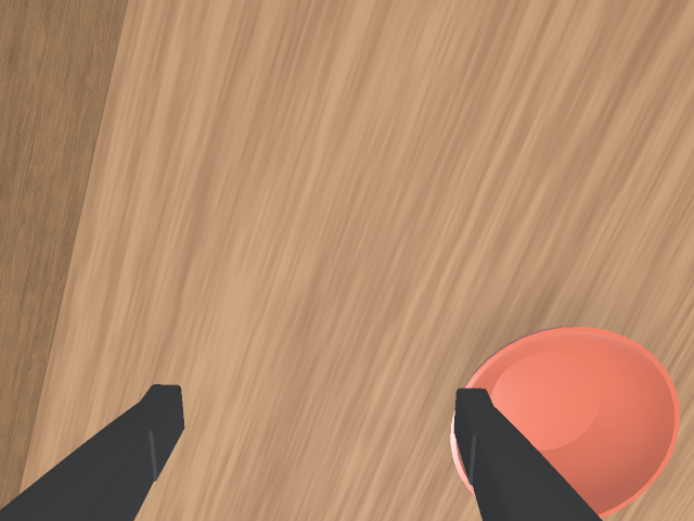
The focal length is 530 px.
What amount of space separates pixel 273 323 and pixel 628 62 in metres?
0.248

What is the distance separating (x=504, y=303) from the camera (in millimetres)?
321

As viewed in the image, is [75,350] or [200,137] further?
[75,350]

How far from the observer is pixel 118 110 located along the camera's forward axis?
0.294 metres

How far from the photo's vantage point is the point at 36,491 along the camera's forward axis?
10.5 centimetres

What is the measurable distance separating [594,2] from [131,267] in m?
0.296

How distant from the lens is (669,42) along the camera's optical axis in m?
0.280

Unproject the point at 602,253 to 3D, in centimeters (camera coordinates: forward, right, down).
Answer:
(31.1, 15.1, -0.4)

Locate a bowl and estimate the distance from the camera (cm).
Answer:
[586, 409], 33.5 cm

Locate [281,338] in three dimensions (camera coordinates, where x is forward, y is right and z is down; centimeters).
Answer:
(32.9, -4.1, 4.8)

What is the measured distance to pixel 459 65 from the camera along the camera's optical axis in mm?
285

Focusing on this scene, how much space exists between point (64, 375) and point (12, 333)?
119.3 centimetres

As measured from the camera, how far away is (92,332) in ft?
1.083

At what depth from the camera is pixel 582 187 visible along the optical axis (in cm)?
30.1

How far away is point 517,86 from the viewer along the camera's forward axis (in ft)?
0.942

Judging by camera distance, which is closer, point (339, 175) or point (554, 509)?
point (554, 509)

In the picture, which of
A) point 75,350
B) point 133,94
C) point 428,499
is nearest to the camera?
point 133,94

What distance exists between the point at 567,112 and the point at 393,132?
0.096 m
